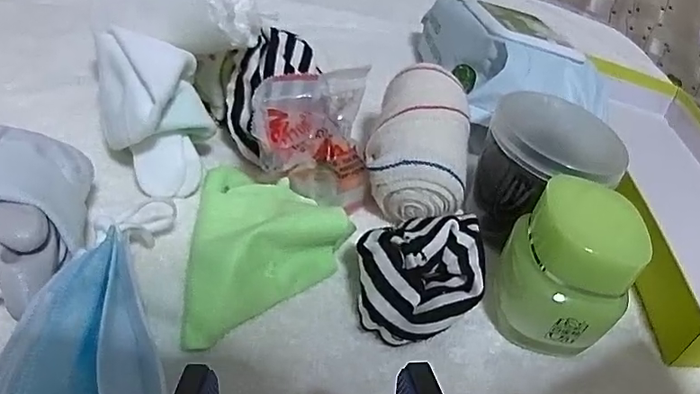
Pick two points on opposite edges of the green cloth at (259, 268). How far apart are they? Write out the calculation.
Real size ≈ 5.5 cm
Endpoints: (188, 255), (322, 281)
Size in the image = √((322 − 188)² + (281 − 255)²) = 136 px
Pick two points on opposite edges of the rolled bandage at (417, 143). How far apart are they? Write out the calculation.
Real size ≈ 4.7 cm
Endpoints: (366, 141), (468, 145)
Size in the image = √((468 − 366)² + (145 − 141)²) = 102 px
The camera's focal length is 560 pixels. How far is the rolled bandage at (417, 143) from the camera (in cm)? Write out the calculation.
Depth = focal length × real size / size in the image = 560 × 4.7 / 102 = 25.8 cm
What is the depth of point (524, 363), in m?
0.21
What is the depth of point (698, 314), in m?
0.20
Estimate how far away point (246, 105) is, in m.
0.27
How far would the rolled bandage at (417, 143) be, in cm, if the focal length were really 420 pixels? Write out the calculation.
Depth = focal length × real size / size in the image = 420 × 4.7 / 102 = 19.4 cm
